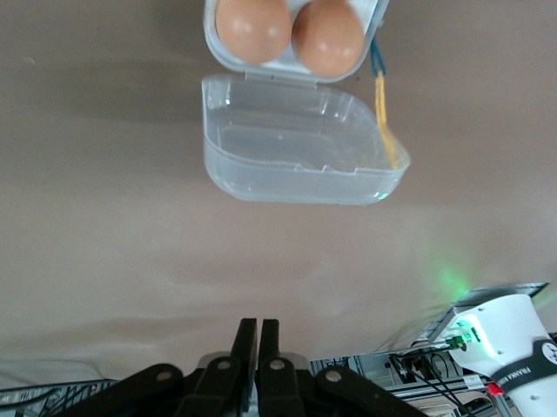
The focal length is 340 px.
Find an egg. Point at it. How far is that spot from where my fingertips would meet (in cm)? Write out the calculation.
Where the fingertips would meet: pixel (260, 339), depth ≈ 16.4 cm
Egg: pixel (254, 28), depth ≈ 18.2 cm
Forward = object depth − fingertip depth = 18.2 − 16.4 = 1.8 cm
Right of the fingertips ≈ -0.4 cm
Down from the fingertips ≈ -16.2 cm
Total distance = √(forward² + right² + down²) = √(1.8² + (-0.4)² + (-16.2)²) = 16.3 cm
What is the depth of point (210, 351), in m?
0.615
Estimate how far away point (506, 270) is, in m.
0.600
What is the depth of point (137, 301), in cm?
44.8
